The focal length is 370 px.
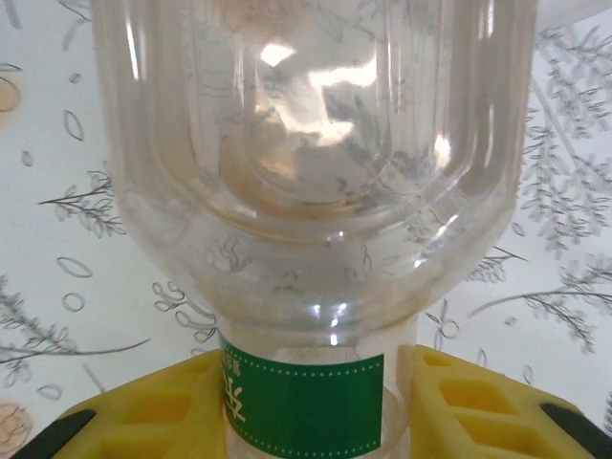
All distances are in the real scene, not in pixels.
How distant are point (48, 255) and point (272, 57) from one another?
0.097m

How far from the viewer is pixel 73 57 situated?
11.7 cm

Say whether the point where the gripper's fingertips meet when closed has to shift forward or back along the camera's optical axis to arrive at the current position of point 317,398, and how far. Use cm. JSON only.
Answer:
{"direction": "back", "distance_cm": 2.5}

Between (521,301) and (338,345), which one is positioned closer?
(338,345)

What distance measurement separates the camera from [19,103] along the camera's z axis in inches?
4.56

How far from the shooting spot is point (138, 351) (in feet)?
0.403

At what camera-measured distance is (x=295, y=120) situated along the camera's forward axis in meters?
0.125

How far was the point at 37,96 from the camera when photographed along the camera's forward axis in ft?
0.382

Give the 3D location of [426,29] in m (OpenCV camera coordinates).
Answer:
(0.041, -0.070, 0.128)

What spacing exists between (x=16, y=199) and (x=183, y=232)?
0.053 m

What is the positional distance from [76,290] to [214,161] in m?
0.061

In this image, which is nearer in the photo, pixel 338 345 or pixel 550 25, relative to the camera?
pixel 338 345

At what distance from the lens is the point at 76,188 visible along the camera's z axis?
119 mm

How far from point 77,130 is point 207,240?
0.054m

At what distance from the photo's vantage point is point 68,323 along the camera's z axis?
12.0 cm

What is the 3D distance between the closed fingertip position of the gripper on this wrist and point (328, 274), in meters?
0.035

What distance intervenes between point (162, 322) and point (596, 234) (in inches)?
6.30

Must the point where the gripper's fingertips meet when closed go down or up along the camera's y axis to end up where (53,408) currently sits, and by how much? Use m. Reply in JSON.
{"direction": "down", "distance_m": 0.024}

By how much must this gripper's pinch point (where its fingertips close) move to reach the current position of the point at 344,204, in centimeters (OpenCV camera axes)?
(1.0, -4.3, 3.3)

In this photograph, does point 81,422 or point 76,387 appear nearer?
point 81,422

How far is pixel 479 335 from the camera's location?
0.135m

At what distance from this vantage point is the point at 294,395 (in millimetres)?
68

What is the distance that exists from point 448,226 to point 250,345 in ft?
0.293

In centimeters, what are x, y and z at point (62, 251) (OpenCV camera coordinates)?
(-8.0, 0.7, 11.9)

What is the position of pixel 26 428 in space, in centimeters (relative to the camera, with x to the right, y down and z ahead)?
(-9.2, 6.5, 12.0)
